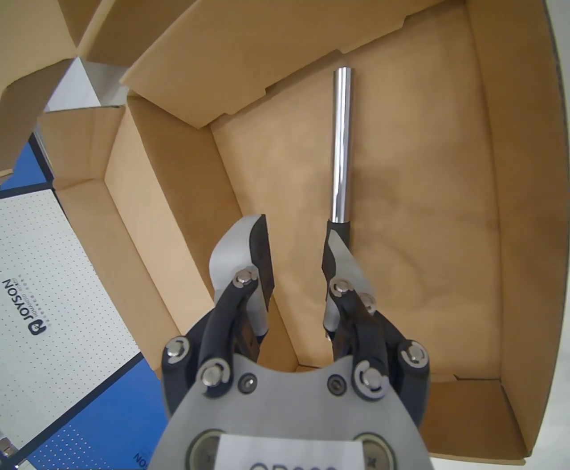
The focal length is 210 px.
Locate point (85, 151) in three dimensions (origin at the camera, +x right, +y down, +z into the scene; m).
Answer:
(-0.196, -0.083, 0.199)

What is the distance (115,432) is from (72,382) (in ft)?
1.407

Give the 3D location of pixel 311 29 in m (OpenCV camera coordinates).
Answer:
(0.016, -0.119, 0.116)

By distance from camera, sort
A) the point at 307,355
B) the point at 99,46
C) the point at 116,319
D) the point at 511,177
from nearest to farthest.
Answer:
the point at 511,177
the point at 99,46
the point at 307,355
the point at 116,319

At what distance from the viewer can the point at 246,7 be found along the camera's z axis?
9.9 centimetres

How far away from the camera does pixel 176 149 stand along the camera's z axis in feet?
0.545

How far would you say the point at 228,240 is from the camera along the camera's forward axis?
10.8cm

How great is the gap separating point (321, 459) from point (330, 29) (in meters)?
0.187

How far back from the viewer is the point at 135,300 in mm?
287

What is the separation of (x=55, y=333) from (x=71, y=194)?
1493mm

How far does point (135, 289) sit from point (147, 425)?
175.7 centimetres

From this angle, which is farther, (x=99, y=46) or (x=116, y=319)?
(x=116, y=319)

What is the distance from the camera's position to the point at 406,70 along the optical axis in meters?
0.129

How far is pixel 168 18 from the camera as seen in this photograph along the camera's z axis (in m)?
0.150

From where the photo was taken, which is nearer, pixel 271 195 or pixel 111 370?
pixel 271 195

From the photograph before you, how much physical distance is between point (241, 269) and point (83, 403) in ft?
6.225

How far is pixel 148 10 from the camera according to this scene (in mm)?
135

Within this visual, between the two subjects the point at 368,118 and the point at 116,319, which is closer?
the point at 368,118

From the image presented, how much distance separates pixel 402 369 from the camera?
0.066 metres

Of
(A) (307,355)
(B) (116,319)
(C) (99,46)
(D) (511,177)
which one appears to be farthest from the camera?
(B) (116,319)

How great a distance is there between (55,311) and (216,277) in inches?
63.50

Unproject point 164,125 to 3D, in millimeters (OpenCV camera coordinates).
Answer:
(-91, -85, 159)

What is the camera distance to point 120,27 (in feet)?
0.449
